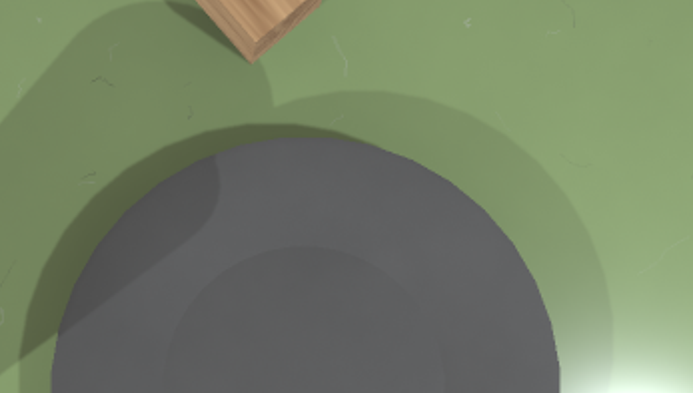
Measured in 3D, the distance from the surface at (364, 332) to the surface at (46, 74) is 16.9 cm.
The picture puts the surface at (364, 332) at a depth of 37.5 cm.
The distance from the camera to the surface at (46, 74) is 36.6 cm.
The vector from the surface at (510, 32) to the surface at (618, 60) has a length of 4.7 cm.
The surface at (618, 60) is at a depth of 40.4 cm.
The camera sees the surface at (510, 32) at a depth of 39.8 cm.
